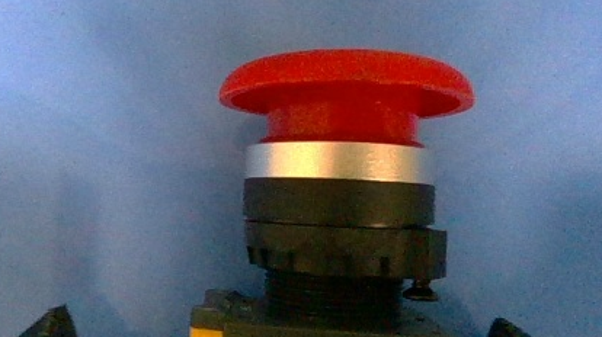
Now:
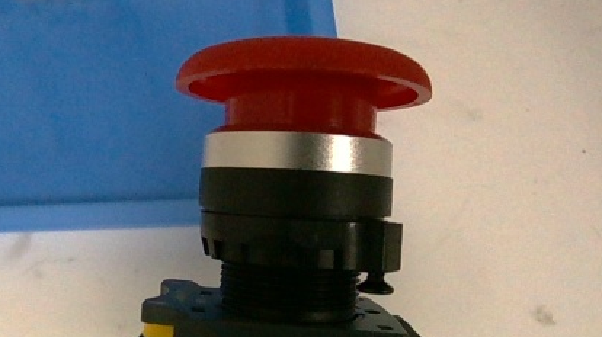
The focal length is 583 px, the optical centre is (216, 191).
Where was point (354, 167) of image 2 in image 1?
moved
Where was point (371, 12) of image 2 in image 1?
out of view
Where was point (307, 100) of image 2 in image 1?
moved
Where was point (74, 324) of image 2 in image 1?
out of view
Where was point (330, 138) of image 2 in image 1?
moved
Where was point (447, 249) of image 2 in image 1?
out of view
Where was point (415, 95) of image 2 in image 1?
on the gripper
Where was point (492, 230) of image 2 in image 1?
out of view
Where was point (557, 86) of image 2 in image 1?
out of view
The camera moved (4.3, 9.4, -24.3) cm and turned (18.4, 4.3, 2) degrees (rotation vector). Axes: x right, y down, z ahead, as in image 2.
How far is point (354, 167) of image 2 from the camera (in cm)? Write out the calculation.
In image 1: it moved, so can't triangulate
Depth by eye ~ 7.7 cm
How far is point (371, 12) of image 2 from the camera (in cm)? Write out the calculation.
In image 1: out of view, so can't triangulate
Depth by eye ~ 37.0 cm
